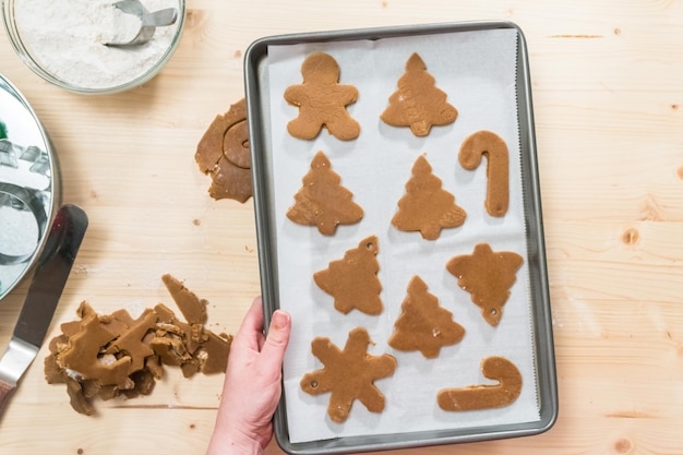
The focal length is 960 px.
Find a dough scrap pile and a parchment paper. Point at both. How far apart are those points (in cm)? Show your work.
Dough scrap pile: at (132, 349), depth ≈ 90.6 cm
Parchment paper: at (402, 252), depth ≈ 88.9 cm
Difference across the image ≈ 26.9 cm
Depth difference = 90.6 - 88.9 = 1.7 cm
Straight-line distance = sqrt(difference across the image^2 + depth difference^2) = sqrt(26.9^2 + 1.7^2) = 27.0 cm
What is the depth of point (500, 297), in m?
0.884
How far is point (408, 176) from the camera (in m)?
0.890
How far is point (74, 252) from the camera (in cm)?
92.2
